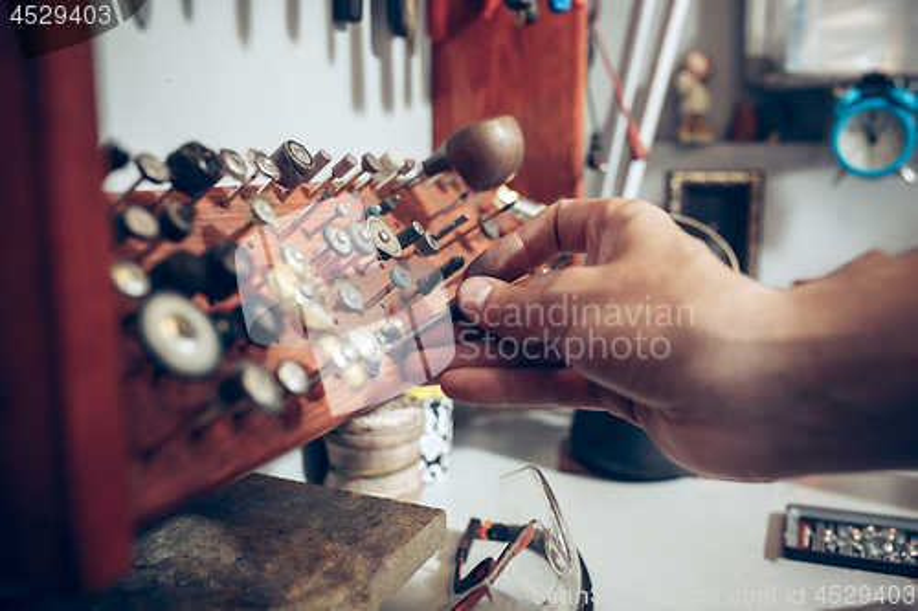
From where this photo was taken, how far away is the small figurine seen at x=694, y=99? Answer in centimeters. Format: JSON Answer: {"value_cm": 73.9}
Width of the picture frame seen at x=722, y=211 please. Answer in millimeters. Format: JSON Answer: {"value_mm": 108}
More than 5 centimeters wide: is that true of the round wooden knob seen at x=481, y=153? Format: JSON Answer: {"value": false}
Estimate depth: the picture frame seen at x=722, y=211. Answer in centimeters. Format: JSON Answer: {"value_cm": 78.2}
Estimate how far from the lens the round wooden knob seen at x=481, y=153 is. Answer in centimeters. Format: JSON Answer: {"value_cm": 33.0}
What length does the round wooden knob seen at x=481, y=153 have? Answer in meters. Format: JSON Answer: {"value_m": 0.052}
